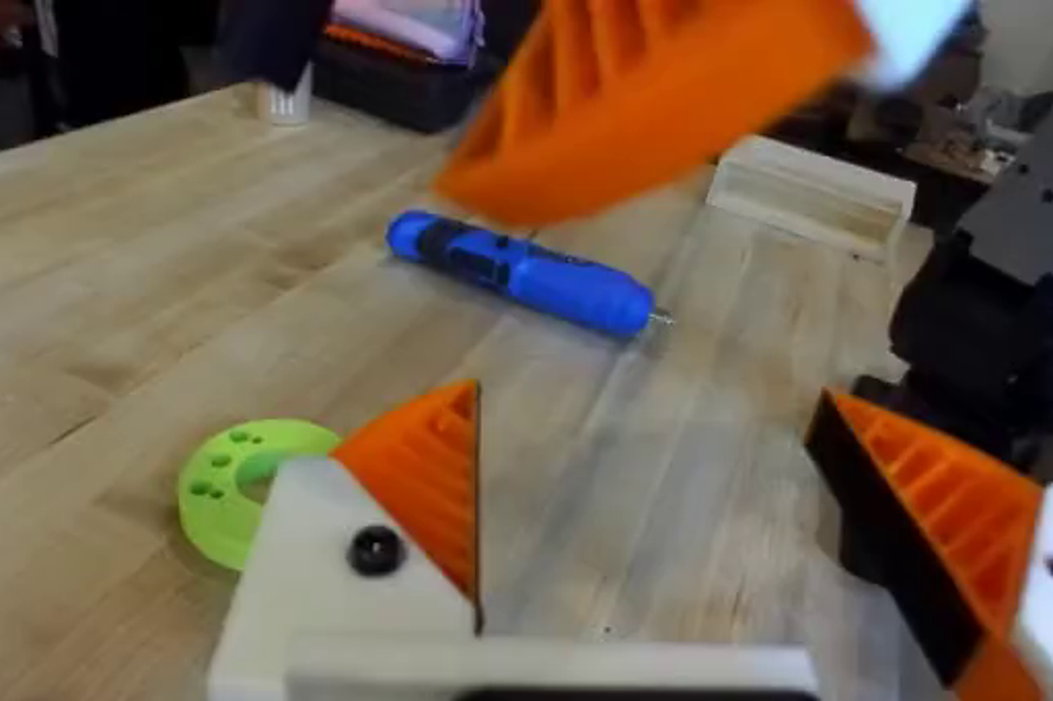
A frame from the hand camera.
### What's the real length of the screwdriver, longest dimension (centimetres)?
23.0

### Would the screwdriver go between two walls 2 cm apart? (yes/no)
No.

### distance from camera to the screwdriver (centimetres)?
53.2

